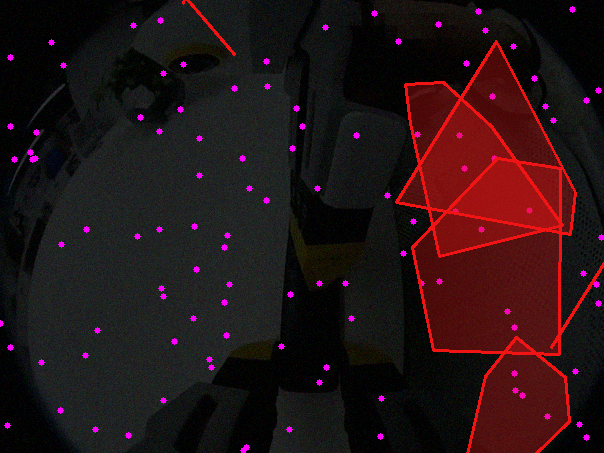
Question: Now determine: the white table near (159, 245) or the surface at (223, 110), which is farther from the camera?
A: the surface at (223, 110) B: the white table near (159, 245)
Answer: A

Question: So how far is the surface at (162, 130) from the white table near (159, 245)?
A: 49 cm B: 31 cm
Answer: B

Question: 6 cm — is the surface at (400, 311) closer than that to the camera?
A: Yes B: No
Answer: B

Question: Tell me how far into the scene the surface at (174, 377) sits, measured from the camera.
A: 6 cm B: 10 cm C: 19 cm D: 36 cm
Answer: B

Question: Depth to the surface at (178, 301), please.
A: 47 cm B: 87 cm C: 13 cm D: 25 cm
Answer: C

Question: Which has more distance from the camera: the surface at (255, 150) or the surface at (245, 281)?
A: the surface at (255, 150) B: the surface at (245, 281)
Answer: A

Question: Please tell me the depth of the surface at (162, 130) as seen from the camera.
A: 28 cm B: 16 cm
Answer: A

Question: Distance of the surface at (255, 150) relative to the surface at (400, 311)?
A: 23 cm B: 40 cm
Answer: A

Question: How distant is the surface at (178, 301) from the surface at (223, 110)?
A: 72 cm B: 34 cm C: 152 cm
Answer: B

